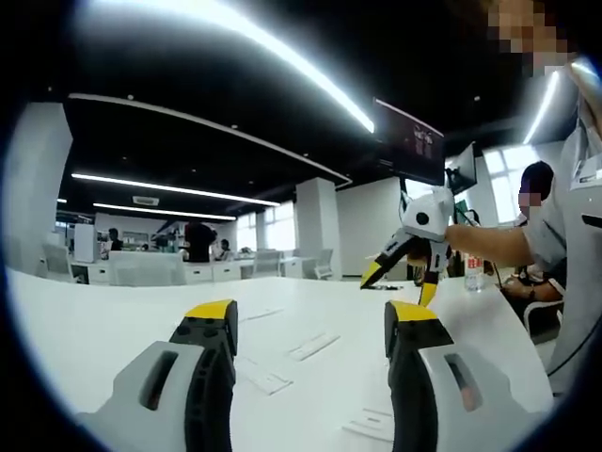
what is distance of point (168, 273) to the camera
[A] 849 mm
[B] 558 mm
[A] 849 mm
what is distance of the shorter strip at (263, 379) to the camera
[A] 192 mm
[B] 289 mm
[A] 192 mm
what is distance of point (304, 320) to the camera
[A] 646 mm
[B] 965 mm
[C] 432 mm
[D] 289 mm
[C] 432 mm
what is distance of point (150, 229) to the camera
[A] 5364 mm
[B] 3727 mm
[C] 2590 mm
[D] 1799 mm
[A] 5364 mm
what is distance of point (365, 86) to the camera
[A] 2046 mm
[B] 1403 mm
[A] 2046 mm
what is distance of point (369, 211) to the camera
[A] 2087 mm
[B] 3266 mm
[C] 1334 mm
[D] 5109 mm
[D] 5109 mm
